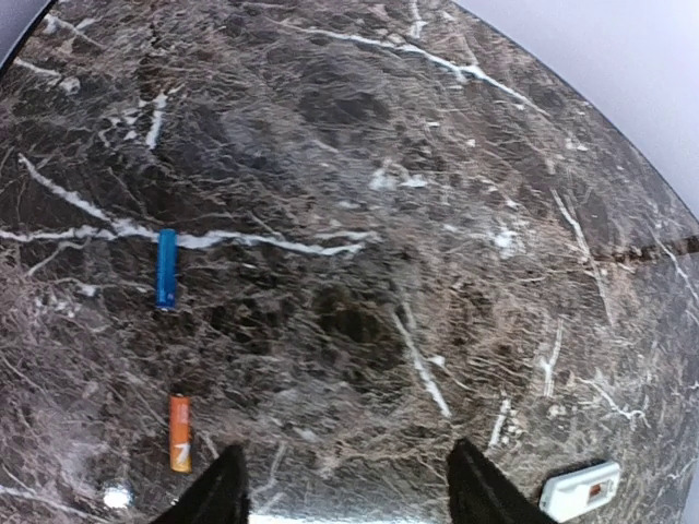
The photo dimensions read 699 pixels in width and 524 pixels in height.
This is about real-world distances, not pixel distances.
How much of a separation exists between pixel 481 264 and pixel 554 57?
0.320m

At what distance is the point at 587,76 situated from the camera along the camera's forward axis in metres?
0.372

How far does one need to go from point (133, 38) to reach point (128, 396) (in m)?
0.230

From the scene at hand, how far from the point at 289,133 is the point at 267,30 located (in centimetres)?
9.0

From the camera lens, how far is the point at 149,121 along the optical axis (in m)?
0.197

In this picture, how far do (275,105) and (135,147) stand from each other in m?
0.093

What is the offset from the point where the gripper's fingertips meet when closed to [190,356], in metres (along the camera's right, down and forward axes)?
(-0.084, -0.003, 0.097)

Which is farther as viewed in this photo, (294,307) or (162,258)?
(294,307)

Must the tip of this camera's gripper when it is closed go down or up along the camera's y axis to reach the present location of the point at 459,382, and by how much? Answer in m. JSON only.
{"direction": "down", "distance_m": 0.030}

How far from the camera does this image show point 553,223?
0.306 m

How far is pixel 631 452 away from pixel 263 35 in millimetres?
588

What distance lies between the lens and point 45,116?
0.172 metres

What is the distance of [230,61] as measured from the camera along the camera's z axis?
0.724 feet

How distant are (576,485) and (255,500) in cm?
33.8

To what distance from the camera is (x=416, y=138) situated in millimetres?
262

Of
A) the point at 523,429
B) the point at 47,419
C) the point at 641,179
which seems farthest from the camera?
the point at 641,179

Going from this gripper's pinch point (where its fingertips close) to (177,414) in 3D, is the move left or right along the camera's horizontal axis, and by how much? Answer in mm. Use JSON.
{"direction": "left", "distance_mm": 88}

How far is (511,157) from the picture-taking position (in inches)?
11.71

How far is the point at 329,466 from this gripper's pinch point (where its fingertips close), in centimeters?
13.3

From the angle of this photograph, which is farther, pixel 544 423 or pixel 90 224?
pixel 544 423

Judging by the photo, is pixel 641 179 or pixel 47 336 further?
pixel 641 179

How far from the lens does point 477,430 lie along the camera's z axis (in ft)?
0.809

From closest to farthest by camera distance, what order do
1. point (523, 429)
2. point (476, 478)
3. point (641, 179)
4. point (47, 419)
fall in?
point (476, 478)
point (47, 419)
point (523, 429)
point (641, 179)

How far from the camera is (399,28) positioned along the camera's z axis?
277 millimetres

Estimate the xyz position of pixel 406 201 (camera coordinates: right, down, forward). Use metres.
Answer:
(0.045, -0.042, 0.251)

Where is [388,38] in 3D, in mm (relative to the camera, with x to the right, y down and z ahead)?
(40, -186, 270)

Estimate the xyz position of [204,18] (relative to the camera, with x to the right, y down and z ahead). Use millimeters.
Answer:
(-98, -177, 218)
